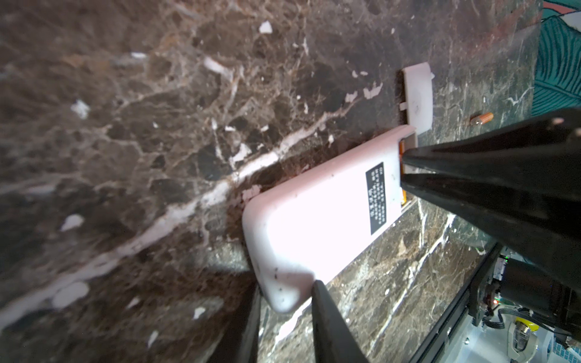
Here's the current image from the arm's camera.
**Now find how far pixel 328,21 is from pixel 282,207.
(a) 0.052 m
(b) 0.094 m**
(b) 0.094 m

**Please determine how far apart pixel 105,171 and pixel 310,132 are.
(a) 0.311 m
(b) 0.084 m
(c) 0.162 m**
(b) 0.084 m

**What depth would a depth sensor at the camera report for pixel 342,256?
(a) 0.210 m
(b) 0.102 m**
(b) 0.102 m

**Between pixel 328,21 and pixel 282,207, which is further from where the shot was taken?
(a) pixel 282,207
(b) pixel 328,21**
(b) pixel 328,21

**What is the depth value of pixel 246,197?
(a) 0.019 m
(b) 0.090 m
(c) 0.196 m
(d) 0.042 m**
(b) 0.090 m

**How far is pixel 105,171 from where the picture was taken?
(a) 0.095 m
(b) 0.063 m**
(b) 0.063 m

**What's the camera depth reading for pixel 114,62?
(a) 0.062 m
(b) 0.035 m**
(a) 0.062 m

